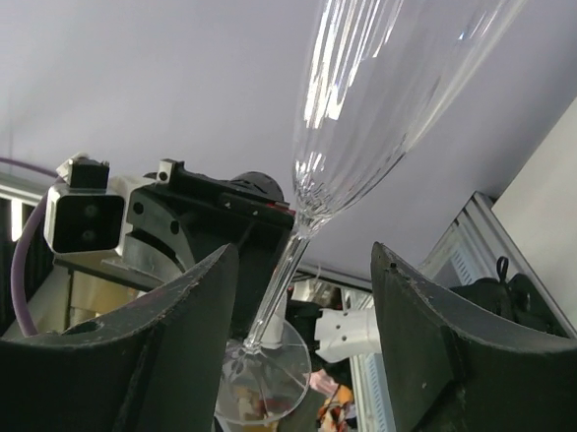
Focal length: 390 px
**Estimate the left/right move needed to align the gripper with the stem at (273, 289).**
Left 1.5 centimetres

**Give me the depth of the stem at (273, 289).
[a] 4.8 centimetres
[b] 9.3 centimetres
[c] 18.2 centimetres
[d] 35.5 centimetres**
[c]

